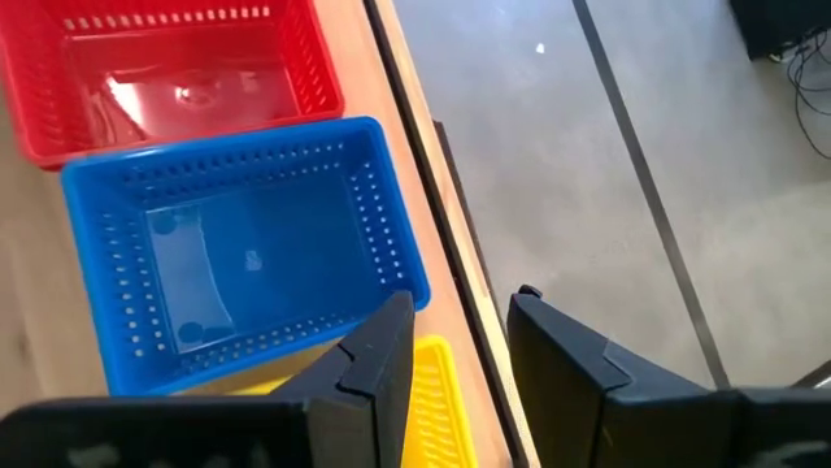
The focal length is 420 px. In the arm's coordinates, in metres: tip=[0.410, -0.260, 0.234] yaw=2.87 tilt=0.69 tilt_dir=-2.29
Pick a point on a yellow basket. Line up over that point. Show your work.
Yellow basket: at (436, 437)
Spot straight below the gripper: (343, 328)
Gap right in the picture ≈ 0.058 m
Gap up in the picture ≈ -0.067 m
Picture right, in the arm's axes = (cos(yaw), sin(yaw)) = (cos(2.87), sin(2.87)) = (-0.963, 0.268)
Picture up, in the arm's axes = (-sin(yaw), cos(yaw)) = (-0.268, -0.963)
Move = gap right * picture right + gap up * picture up = 0.058 * (-0.963, 0.268) + (-0.067) * (-0.268, -0.963) = (-0.038, 0.080) m
Goal = tip + move = (0.410, -0.260) + (-0.038, 0.080) = (0.372, -0.180) m
Length of the move = sqrt((-0.038)^2 + 0.080^2) = 0.089 m
Already lined up (within 0.02 m)? 0.089 >= 0.02, so no
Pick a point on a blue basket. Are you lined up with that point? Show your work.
Blue basket: at (247, 245)
Spot straight below the gripper: (343, 328)
Gap right in the picture ≈ -0.067 m
Gap up in the picture ≈ 0.053 m
Picture right, in the arm's axes = (cos(yaw), sin(yaw)) = (cos(2.87), sin(2.87)) = (-0.963, 0.268)
Picture up, in the arm's axes = (-sin(yaw), cos(yaw)) = (-0.268, -0.963)
Move = gap right * picture right + gap up * picture up = -0.067 * (-0.963, 0.268) + 0.053 * (-0.268, -0.963) = (0.050, -0.069) m
Goal = tip + move = (0.410, -0.260) + (0.050, -0.069) = (0.460, -0.329) m
Length of the move = sqrt(0.050^2 + (-0.069)^2) = 0.085 m
Lined up (within 0.02 m)? 0.085 >= 0.02, so no
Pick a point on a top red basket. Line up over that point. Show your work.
Top red basket: at (136, 72)
Spot straight below the gripper: (343, 328)
Gap right in the picture ≈ -0.152 m
Gap up in the picture ≈ 0.173 m
Picture right, in the arm's axes = (cos(yaw), sin(yaw)) = (cos(2.87), sin(2.87)) = (-0.963, 0.268)
Picture up, in the arm's axes = (-sin(yaw), cos(yaw)) = (-0.268, -0.963)
Move = gap right * picture right + gap up * picture up = -0.152 * (-0.963, 0.268) + 0.173 * (-0.268, -0.963) = (0.100, -0.207) m
Goal = tip + move = (0.410, -0.260) + (0.100, -0.207) = (0.510, -0.467) m
Length of the move = sqrt(0.100^2 + (-0.207)^2) = 0.230 m
Already lined up (within 0.02 m)? 0.230 >= 0.02, so no
